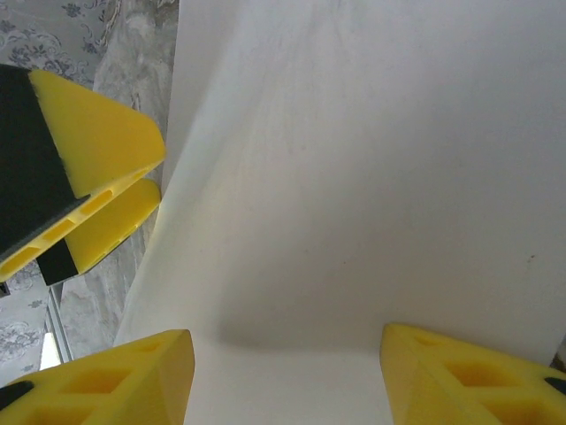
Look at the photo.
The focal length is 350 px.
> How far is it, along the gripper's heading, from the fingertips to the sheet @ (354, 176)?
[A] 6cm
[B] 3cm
[B]
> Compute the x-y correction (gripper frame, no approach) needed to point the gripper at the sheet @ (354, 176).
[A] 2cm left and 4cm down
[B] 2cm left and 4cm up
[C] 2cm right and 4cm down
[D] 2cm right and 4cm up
[D]
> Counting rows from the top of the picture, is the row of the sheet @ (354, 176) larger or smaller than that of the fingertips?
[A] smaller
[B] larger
[A]
